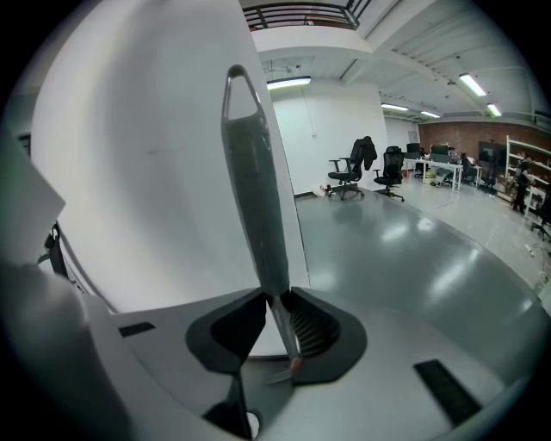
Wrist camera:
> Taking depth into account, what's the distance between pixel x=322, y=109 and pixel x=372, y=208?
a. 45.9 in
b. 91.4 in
b. 91.4 in
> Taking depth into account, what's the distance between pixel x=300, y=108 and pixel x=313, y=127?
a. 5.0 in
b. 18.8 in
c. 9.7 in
b. 18.8 in
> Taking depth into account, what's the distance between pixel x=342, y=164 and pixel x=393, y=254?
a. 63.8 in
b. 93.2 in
b. 93.2 in
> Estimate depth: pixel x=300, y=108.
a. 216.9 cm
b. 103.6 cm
a. 216.9 cm
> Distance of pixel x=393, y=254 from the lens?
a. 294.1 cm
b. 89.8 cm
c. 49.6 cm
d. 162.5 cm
b. 89.8 cm
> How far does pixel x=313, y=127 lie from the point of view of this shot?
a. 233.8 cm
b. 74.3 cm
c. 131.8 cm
a. 233.8 cm
